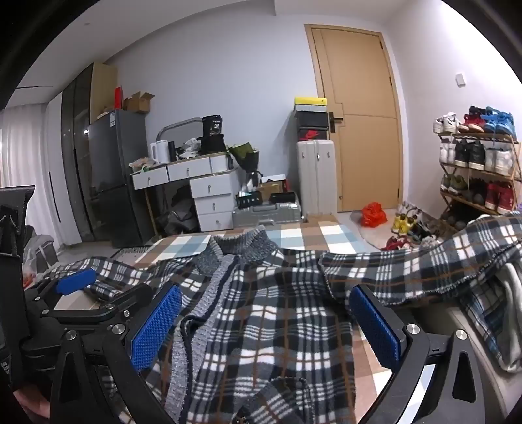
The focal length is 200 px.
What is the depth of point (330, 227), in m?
0.628
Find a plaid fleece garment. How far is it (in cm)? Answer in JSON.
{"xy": [258, 343], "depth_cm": 24.2}
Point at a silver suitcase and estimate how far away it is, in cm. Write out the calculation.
Position in the image: (267, 214)
Opposite edges: (232, 219), (301, 209)
Size in pixels = √((301 - 232)² + (219 - 209)²) = 70 px
Physical size ≈ 45.6 cm
Depth = focal length × physical size / size in pixels = 200 × 45.6 / 70 = 130.3 cm
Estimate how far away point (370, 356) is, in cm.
19.6
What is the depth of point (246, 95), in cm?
156.7
